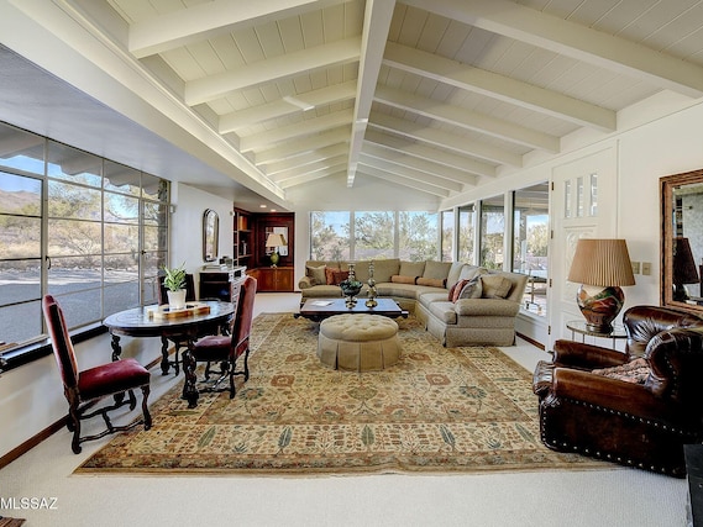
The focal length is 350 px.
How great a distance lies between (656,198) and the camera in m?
2.85

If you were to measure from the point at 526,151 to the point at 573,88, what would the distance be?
1.80 metres

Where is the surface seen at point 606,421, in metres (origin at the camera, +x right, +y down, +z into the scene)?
(1.56, 0.97, 2.14)

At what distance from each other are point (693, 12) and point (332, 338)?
3.58 metres

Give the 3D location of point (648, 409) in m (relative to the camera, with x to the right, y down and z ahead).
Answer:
(1.73, 0.85, 2.05)

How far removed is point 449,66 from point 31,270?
3753 mm

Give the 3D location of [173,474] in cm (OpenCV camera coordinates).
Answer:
(-105, 125, 202)

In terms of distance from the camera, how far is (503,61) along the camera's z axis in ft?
9.56

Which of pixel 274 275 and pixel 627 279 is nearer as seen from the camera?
pixel 627 279

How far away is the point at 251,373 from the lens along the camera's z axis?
358cm

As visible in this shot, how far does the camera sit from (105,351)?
312cm

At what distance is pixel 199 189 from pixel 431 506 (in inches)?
201

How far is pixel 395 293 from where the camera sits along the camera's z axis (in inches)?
264

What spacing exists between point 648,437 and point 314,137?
16.9 feet

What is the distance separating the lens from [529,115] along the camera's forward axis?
3.75 m

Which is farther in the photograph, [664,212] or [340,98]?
[340,98]

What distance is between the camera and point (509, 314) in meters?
4.55

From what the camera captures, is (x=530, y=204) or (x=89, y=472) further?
(x=530, y=204)

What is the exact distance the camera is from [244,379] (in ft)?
11.2

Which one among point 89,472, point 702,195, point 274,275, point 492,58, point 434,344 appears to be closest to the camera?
point 89,472

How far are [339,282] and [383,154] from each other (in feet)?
8.72

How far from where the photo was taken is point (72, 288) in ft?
9.92

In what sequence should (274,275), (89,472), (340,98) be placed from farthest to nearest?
(274,275) > (340,98) > (89,472)
